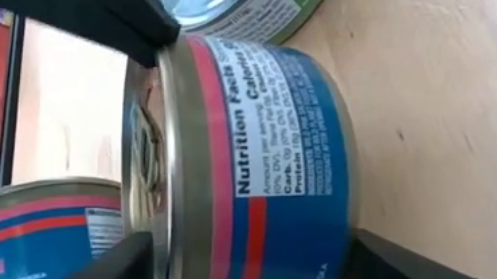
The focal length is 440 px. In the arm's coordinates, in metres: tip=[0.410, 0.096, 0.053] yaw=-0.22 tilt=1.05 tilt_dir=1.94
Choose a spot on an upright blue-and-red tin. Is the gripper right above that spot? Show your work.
Upright blue-and-red tin: pixel (255, 187)
Spot straight below the gripper: (244, 256)
Gap right in the picture ≈ 0.018 m
Gap up in the picture ≈ 0.007 m
Picture right, in the arm's axes = (cos(yaw), sin(yaw)) = (cos(-0.22), sin(-0.22)) = (0.976, -0.218)
Picture up, in the arm's axes = (-sin(yaw), cos(yaw)) = (0.218, 0.976)
Move = gap right × picture right + gap up × picture up = 0.018 × (0.976, -0.218) + 0.007 × (0.218, 0.976) = (0.019, 0.003) m
New position = tip + move = (0.410, 0.096) + (0.019, 0.003) = (0.429, 0.099) m
Length of the move = √(0.019² + 0.003²) = 0.019 m
Lined up (within 0.02 m)? 0.019 < 0.02, so yes
